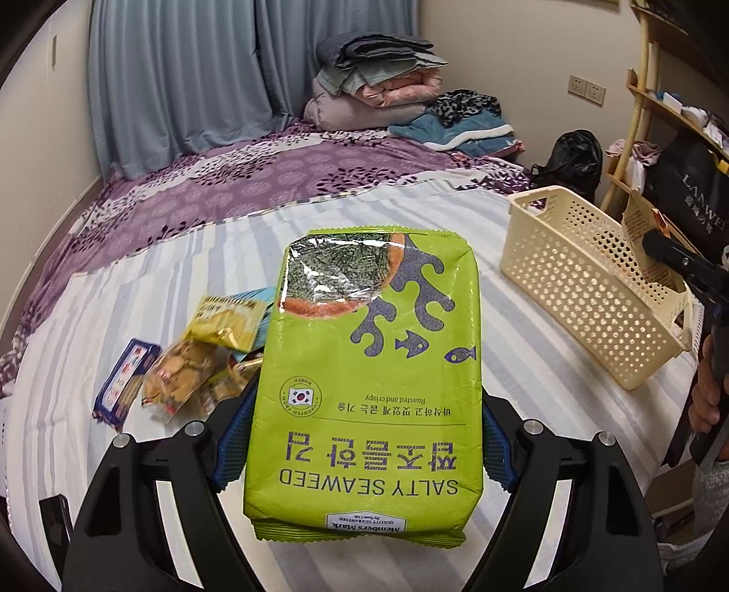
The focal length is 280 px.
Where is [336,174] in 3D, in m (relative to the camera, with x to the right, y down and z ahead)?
(-0.076, -0.385, 0.809)

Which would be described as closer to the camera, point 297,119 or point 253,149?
point 253,149

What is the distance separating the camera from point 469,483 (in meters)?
0.07

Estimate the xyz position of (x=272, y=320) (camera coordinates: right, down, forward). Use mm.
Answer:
(-33, 8, 102)

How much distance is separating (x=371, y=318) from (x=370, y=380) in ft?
0.07

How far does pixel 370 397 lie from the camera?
87 millimetres

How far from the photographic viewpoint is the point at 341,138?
108.9cm

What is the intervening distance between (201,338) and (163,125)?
4.449ft

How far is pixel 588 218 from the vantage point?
32.3 cm

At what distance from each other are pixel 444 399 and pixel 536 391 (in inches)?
8.16

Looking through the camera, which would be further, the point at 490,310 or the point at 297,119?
the point at 297,119

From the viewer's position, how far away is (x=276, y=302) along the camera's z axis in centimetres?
10.4

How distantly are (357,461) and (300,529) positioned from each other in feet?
0.11

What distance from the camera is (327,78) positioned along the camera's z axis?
1.07m

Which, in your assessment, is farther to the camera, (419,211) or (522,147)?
(522,147)

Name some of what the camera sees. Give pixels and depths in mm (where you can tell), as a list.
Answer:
- bed (136, 291): 355 mm
- yellow packet (228, 321): 218 mm
- cream perforated basket (579, 282): 238 mm
- dark blue flat packet (123, 386)
- purple patterned cover (255, 178): 807 mm

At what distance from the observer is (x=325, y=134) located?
3.710 ft

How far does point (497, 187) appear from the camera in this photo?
792 mm
